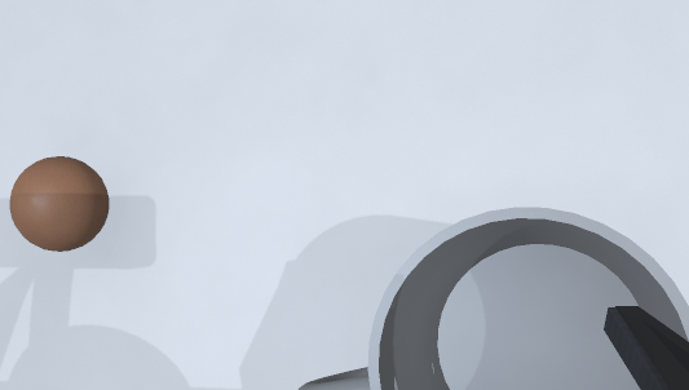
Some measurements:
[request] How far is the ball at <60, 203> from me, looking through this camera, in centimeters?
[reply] 33.8 centimeters
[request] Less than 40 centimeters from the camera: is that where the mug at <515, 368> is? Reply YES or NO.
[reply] YES
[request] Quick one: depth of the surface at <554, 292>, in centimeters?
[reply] 31.6 centimeters
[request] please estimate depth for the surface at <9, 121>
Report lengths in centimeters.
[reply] 39.6 centimeters
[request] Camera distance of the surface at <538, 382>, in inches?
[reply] 12.3 inches
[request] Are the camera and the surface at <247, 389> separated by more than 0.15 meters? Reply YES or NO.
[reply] YES
